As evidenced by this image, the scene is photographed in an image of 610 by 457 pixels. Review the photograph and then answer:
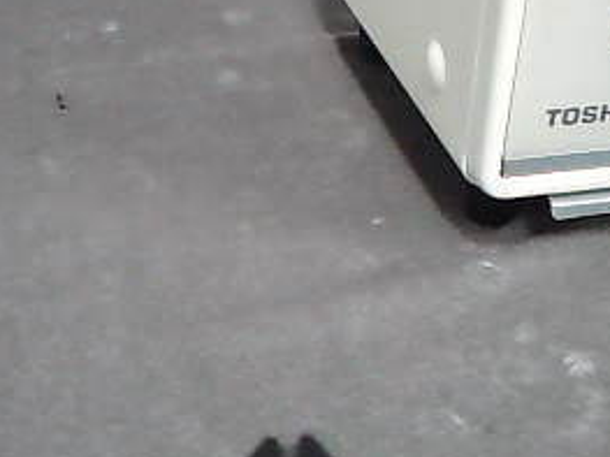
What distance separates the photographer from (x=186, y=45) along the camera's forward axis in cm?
51.7

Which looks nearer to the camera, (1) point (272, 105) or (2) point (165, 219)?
(2) point (165, 219)

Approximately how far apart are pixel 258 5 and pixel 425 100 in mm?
197

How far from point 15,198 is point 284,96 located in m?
0.135

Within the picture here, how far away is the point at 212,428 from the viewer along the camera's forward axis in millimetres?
298

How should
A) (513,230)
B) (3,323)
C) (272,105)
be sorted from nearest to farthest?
(3,323)
(513,230)
(272,105)

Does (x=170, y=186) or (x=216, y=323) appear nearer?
(x=216, y=323)

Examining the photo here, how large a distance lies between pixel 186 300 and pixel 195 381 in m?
0.040

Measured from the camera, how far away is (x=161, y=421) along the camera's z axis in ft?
0.980

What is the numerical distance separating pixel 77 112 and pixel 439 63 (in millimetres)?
169

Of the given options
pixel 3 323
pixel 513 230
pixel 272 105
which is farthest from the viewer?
pixel 272 105

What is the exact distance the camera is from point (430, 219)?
38.9 cm

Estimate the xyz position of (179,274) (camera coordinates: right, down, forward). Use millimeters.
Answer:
(-43, 16, 357)

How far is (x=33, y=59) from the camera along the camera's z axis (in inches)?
19.58

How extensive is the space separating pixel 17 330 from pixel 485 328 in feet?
0.487

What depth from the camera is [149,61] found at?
50.0 cm

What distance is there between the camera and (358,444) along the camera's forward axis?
0.294 m

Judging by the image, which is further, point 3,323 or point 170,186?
point 170,186

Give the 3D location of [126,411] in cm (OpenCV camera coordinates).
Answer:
(-5.1, 5.3, 30.2)

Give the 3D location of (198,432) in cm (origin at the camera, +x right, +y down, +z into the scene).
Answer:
(-3.0, 5.7, 29.6)

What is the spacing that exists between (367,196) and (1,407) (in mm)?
163

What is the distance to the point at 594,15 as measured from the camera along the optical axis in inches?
12.76

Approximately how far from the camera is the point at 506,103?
0.335 meters
